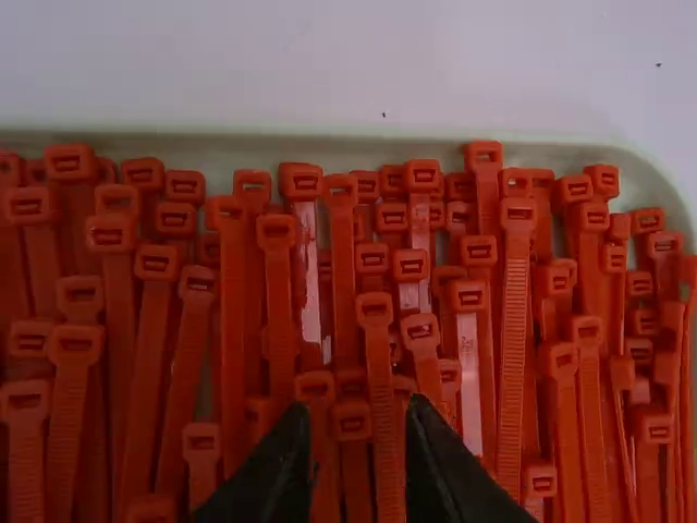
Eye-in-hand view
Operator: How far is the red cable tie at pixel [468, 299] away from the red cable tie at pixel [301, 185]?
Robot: 5.0cm.
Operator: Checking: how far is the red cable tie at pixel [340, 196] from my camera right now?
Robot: 10.8cm.
